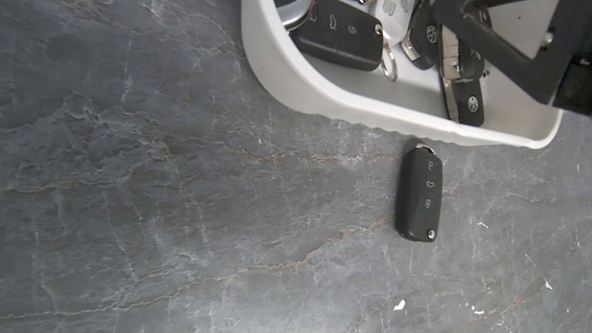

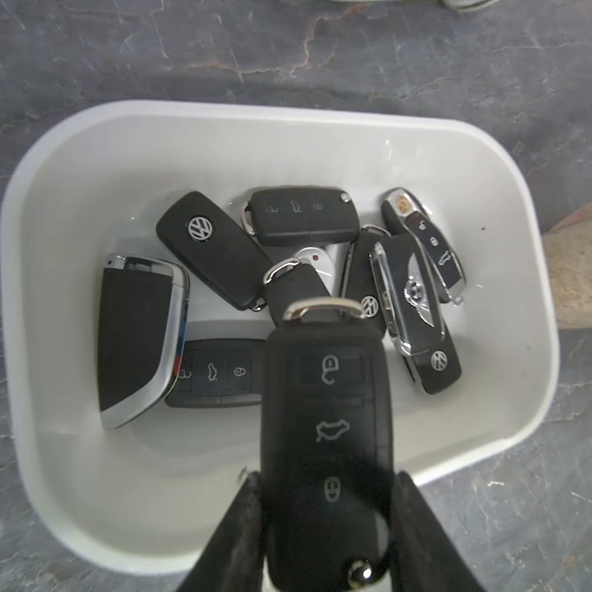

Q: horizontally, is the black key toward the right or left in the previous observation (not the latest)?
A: right
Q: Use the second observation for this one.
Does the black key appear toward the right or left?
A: left
